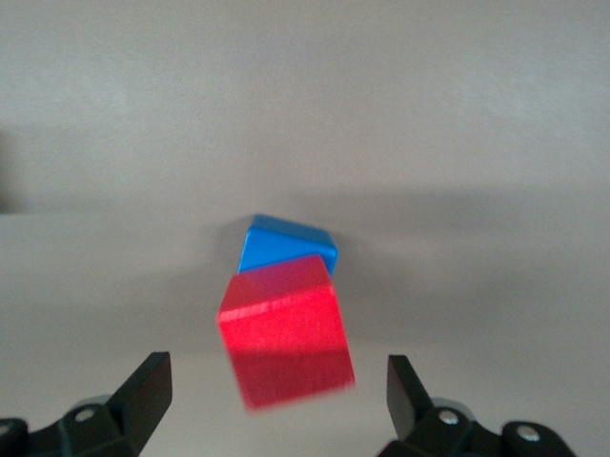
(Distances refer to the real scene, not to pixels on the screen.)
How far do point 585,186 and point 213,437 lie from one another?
309mm

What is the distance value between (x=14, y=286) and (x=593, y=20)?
0.397 m

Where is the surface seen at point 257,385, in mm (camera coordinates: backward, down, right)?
(-146, 62, -20)

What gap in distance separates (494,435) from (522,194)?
182mm

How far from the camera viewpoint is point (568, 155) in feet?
0.776

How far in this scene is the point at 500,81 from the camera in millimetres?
226

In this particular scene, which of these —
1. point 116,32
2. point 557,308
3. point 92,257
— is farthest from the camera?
point 557,308

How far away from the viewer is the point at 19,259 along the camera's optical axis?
23.3 cm

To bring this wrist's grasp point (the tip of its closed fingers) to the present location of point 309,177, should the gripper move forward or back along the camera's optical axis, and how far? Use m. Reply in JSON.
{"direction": "forward", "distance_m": 0.068}

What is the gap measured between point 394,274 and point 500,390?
0.403 ft

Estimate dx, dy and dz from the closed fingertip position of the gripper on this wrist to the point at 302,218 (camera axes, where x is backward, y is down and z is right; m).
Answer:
(-0.073, -0.067, 0.008)

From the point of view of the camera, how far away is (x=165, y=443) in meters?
0.263

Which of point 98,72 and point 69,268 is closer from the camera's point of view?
point 98,72

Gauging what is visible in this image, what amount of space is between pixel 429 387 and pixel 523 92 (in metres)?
0.208

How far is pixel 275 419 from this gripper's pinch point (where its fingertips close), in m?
0.126

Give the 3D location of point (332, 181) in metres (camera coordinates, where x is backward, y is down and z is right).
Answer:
(-0.233, -0.031, 0.016)

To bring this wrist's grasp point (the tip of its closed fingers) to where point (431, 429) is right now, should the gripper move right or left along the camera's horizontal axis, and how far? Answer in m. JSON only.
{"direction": "right", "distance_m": 0.044}

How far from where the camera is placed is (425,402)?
11.5cm

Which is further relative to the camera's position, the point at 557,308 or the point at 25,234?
the point at 557,308

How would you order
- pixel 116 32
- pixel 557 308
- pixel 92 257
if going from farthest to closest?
pixel 557 308 → pixel 92 257 → pixel 116 32

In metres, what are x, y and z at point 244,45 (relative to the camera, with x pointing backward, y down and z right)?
(-0.215, -0.109, -0.037)

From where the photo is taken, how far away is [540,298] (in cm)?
25.5

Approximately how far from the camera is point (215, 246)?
23.7cm

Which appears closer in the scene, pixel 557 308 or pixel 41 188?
pixel 41 188

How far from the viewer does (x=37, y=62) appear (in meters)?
0.212

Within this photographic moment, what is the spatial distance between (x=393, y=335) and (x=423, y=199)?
0.314 ft

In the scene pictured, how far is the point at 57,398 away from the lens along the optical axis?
25.2cm
